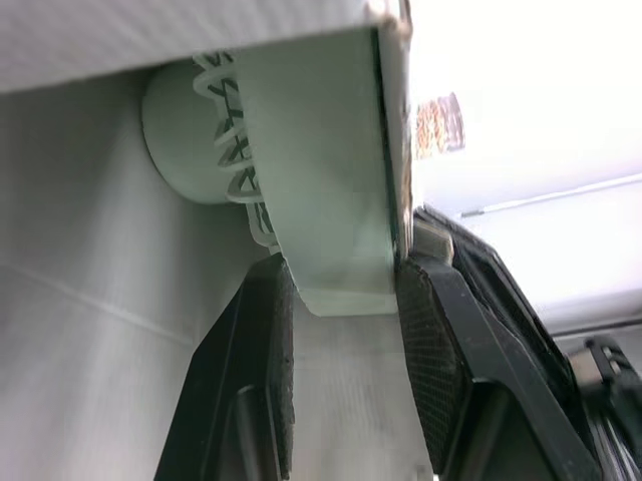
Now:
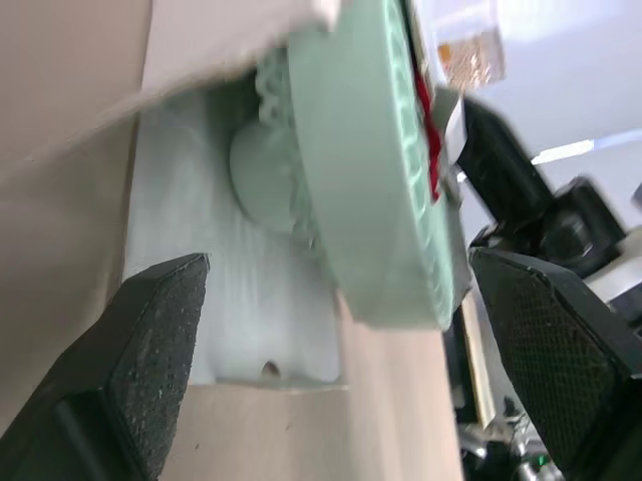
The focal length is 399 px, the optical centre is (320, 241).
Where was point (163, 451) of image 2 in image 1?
on the gripper
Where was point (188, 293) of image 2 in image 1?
on the gripper
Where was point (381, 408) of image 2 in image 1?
out of view
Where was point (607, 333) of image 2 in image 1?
on the gripper
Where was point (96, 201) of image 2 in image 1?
out of view
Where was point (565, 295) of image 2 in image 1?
on the gripper
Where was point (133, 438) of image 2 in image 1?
on the gripper
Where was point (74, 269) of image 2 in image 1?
out of view
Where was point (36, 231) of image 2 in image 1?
out of view
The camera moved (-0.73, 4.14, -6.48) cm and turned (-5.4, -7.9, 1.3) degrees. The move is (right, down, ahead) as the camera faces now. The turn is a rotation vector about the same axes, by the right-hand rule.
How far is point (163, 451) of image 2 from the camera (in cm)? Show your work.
Same point in image 1: it moves with the camera, so can't triangulate
Depth by eye ≈ 7.0 cm
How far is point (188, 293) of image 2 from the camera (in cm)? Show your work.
Same point in image 1: it moves with the camera, so can't triangulate
Depth by eye ≈ 8.9 cm
